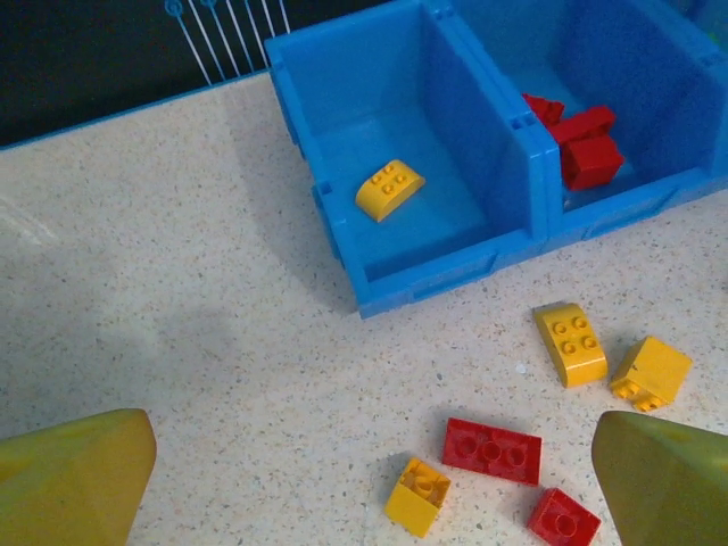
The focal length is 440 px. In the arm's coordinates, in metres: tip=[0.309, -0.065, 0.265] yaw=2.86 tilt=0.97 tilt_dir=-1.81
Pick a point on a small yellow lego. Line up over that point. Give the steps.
Small yellow lego: at (421, 489)
Going straight down, the gripper lands at: (394, 487)
Offset right in the image ≈ 0.018 m
Offset up in the image ≈ -0.001 m
Image right, in the arm's axes = (cos(yaw), sin(yaw)) = (cos(2.86), sin(2.86)) = (-0.961, 0.278)
Image up, in the arm's axes = (-sin(yaw), cos(yaw)) = (-0.278, -0.961)
Move = offset right × image right + offset up × image up = 0.018 × (-0.961, 0.278) + (-0.001) × (-0.278, -0.961) = (-0.017, 0.006) m
Goal = tip + move = (0.309, -0.065) + (-0.017, 0.006) = (0.292, -0.059) m
Length of the move = √((-0.017)² + 0.006²) = 0.018 m
Lined up already (within 0.02 m)? 0.018 < 0.02, so yes
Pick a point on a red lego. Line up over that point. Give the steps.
Red lego: at (479, 448)
Going straight down, the gripper lands at: (394, 487)
Offset right in the image ≈ 0.059 m
Offset up in the image ≈ 0.025 m
Image right, in the arm's axes = (cos(yaw), sin(yaw)) = (cos(2.86), sin(2.86)) = (-0.961, 0.278)
Image up, in the arm's axes = (-sin(yaw), cos(yaw)) = (-0.278, -0.961)
Move = offset right × image right + offset up × image up = 0.059 × (-0.961, 0.278) + 0.025 × (-0.278, -0.961) = (-0.064, -0.008) m
Goal = tip + move = (0.309, -0.065) + (-0.064, -0.008) = (0.245, -0.073) m
Length of the move = √((-0.064)² + (-0.008)²) = 0.064 m
Lined up already (within 0.02 m)? 0.064 ≥ 0.02, so no
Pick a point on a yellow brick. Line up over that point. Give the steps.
Yellow brick: at (570, 338)
Going straight down, the gripper lands at: (394, 487)
Offset right in the image ≈ 0.135 m
Offset up in the image ≈ 0.103 m
Image right, in the arm's axes = (cos(yaw), sin(yaw)) = (cos(2.86), sin(2.86)) = (-0.961, 0.278)
Image up, in the arm's axes = (-sin(yaw), cos(yaw)) = (-0.278, -0.961)
Move = offset right × image right + offset up × image up = 0.135 × (-0.961, 0.278) + 0.103 × (-0.278, -0.961) = (-0.158, -0.061) m
Goal = tip + move = (0.309, -0.065) + (-0.158, -0.061) = (0.151, -0.126) m
Length of the move = √((-0.158)² + (-0.061)²) = 0.169 m
Lined up already (within 0.02 m)? 0.169 ≥ 0.02, so no
